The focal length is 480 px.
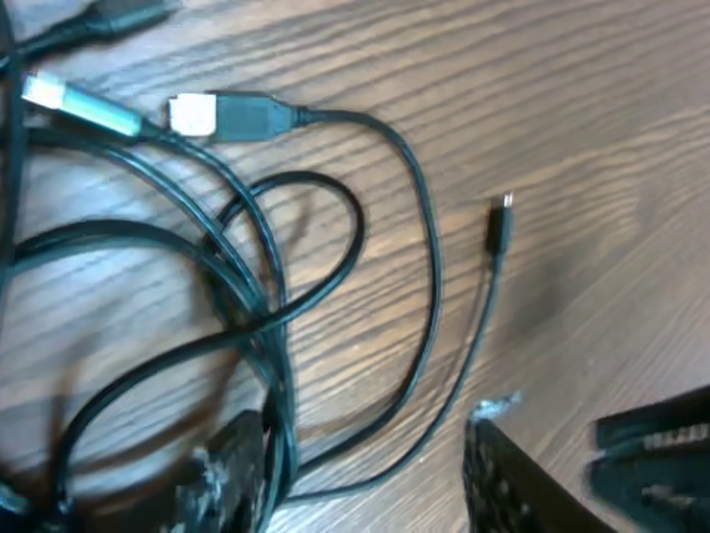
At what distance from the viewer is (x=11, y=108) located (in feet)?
0.45

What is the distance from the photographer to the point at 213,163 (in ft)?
0.55

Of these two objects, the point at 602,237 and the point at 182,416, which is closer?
the point at 182,416

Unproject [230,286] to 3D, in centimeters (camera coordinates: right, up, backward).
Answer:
(-4.4, -0.7, -17.1)

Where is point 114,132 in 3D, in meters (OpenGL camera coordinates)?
(-0.073, 0.041, -0.149)

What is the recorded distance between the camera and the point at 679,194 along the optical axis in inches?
15.01

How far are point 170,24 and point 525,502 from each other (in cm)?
16.8

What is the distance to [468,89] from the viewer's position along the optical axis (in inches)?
9.30

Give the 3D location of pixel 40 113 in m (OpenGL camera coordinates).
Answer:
(-0.090, 0.044, -0.140)

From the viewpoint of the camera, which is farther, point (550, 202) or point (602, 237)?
point (602, 237)

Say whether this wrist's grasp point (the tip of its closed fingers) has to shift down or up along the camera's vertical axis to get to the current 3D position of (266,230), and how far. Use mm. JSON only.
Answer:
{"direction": "up", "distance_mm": 47}

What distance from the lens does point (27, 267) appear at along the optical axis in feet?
0.46

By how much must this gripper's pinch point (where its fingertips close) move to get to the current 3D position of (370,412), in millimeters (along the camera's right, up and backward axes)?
(5, -33, -125)

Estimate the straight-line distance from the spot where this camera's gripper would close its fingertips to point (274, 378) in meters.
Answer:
0.10

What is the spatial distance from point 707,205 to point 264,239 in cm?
42.4

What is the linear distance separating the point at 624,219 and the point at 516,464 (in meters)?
0.32

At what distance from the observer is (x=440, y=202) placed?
0.763ft

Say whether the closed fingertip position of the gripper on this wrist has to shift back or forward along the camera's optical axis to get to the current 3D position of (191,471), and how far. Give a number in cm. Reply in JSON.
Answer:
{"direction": "back", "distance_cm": 2.7}

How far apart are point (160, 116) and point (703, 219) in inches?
17.74

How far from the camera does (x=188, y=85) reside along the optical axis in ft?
0.53

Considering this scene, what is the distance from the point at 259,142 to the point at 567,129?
199 mm

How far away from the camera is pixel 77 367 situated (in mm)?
152

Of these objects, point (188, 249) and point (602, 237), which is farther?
point (602, 237)

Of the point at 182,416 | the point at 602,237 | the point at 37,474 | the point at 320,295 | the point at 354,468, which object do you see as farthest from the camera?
the point at 602,237

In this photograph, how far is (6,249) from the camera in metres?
0.14

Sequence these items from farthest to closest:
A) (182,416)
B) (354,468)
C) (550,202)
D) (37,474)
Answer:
(550,202) > (354,468) > (182,416) > (37,474)

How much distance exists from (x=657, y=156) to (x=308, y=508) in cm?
34.6
